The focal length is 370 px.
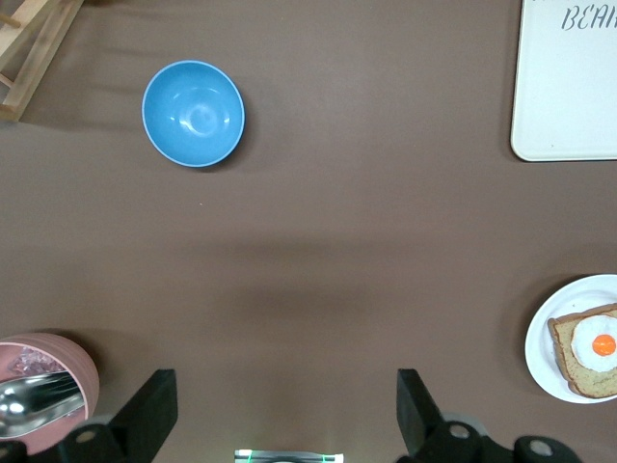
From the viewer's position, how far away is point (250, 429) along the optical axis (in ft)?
2.137

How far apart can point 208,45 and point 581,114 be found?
54.9 cm

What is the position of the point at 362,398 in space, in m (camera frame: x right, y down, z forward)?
(0.087, 0.280, 0.639)

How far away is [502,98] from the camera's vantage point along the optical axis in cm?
53.8

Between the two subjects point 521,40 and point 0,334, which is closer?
point 521,40

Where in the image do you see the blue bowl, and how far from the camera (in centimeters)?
(193, 113), 53.1 centimeters

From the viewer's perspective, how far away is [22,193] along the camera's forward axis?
563 mm

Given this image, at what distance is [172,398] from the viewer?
0.146m

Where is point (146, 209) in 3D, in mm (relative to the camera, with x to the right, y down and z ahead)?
(-253, -40, 569)

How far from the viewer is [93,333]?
2.007ft

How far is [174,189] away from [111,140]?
11.5 cm

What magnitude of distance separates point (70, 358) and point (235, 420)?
28.2cm

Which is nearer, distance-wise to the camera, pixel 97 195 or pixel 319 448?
pixel 97 195

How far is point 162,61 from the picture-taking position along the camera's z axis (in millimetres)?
526

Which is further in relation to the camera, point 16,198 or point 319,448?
point 319,448

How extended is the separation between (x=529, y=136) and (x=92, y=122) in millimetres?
645

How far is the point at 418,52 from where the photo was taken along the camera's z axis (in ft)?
1.723

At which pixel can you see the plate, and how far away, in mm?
[544,353], 604 mm

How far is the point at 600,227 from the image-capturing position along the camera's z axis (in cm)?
57.9
